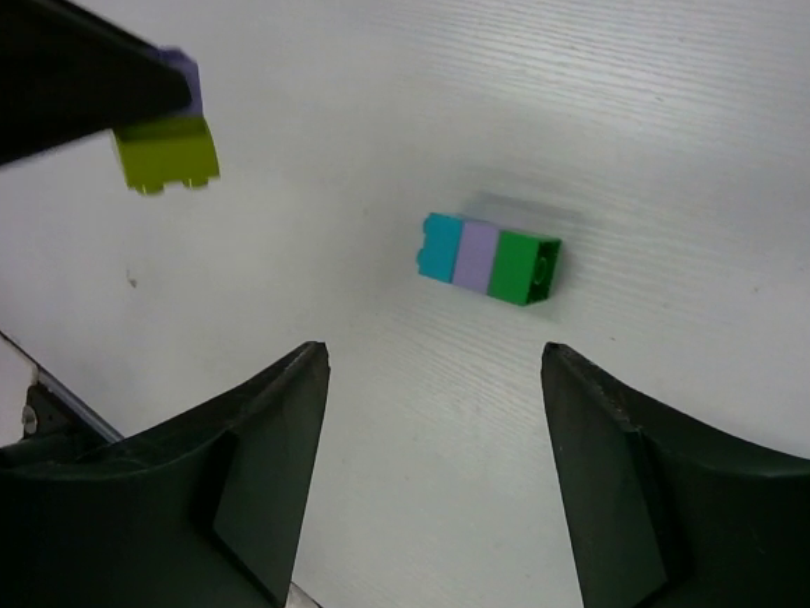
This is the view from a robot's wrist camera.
[request] Imagine sliding the green lego at x=525, y=262 to where the lilac brick at x=479, y=241 is: how far left/right, up/down and forward/back does it go, by the camera's axes? Report lengths in centimeters.
[reply] 1.9 centimeters left, 1.0 centimeters up, 1.1 centimeters forward
[request] Is the lilac brick at x=479, y=241 wider than 4 centimeters across?
[reply] no
